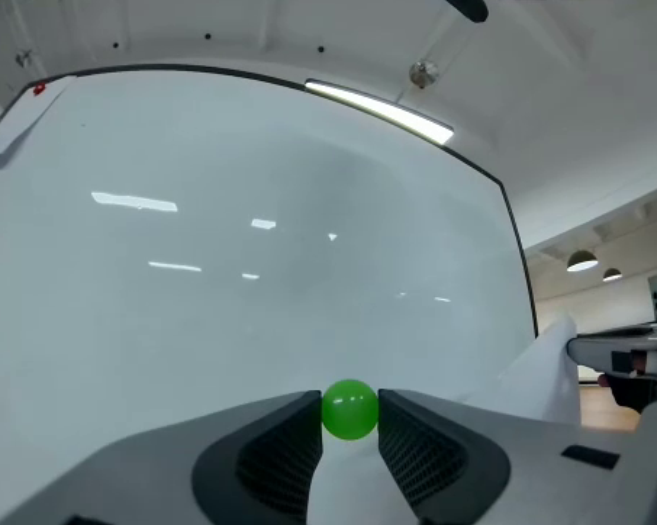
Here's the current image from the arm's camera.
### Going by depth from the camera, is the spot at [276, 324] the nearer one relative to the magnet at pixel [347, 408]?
No.

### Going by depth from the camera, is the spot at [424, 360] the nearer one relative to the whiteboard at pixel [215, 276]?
No.

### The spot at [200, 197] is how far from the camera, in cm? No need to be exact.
About 22 cm.

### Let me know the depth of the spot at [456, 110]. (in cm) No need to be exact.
About 199 cm.

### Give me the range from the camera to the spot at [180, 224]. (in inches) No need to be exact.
About 8 in.

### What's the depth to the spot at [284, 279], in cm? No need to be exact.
About 22 cm.

